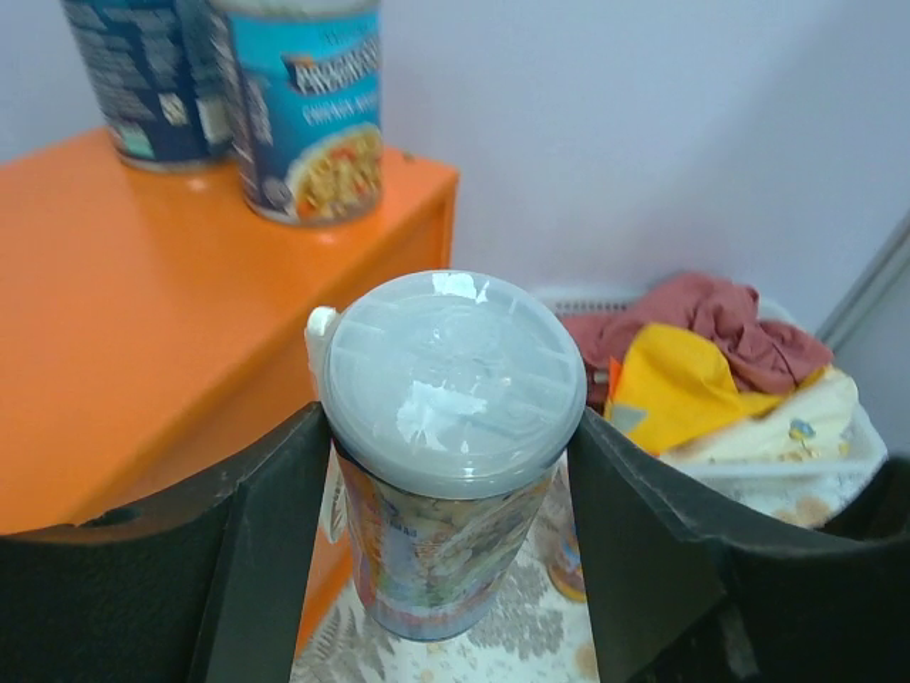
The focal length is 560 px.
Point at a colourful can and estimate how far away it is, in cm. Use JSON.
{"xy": [299, 60], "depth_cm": 25.5}
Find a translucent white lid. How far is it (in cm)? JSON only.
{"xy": [452, 387], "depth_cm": 13.1}
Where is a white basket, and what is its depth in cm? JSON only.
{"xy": [868, 454], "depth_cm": 54.5}
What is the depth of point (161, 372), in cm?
23.6
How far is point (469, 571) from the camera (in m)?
0.154
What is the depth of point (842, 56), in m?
0.520
